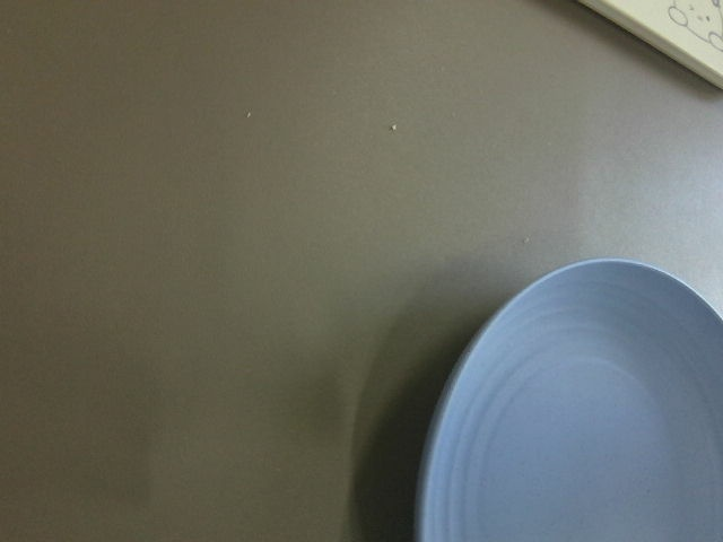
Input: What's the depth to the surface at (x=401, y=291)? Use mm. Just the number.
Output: 228
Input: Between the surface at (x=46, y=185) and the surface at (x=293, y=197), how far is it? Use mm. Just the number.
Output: 87
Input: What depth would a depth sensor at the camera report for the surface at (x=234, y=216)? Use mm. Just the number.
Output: 202
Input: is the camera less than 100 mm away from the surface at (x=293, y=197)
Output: No.
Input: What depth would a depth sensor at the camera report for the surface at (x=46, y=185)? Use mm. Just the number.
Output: 176
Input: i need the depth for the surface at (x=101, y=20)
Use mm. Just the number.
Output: 191
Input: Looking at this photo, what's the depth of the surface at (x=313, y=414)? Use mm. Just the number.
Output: 204
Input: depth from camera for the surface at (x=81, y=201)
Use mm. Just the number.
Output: 180
